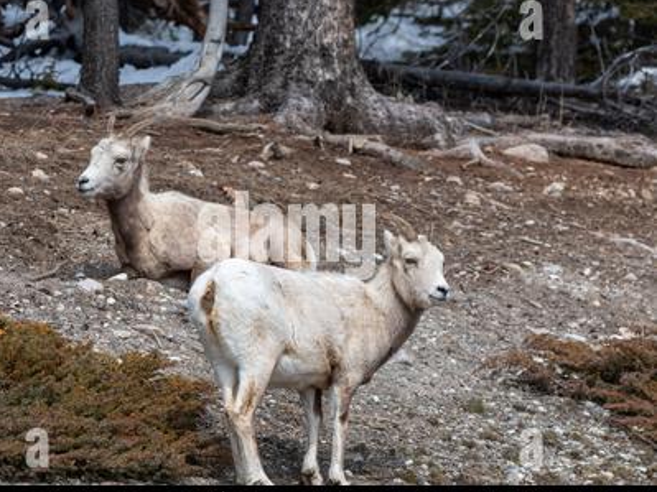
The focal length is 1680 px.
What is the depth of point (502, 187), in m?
14.992
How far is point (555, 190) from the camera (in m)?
15.246
